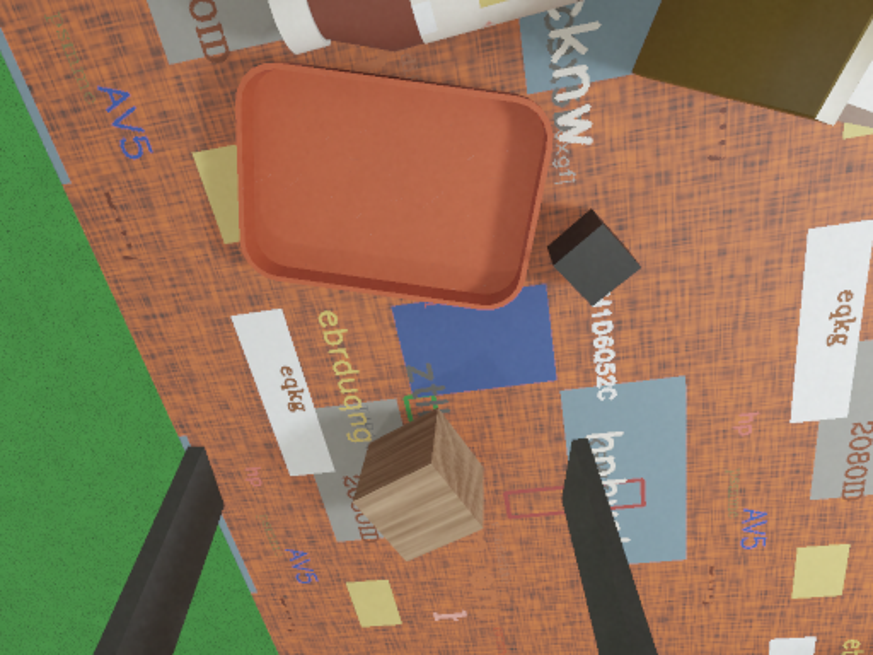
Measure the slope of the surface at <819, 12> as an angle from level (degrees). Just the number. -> 76
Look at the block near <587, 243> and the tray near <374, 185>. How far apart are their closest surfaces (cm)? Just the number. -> 1
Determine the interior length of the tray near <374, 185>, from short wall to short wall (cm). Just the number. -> 13
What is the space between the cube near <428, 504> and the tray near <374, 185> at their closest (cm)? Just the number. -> 7
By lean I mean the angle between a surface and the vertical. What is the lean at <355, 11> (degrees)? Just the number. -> 57
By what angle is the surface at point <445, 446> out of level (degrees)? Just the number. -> 90
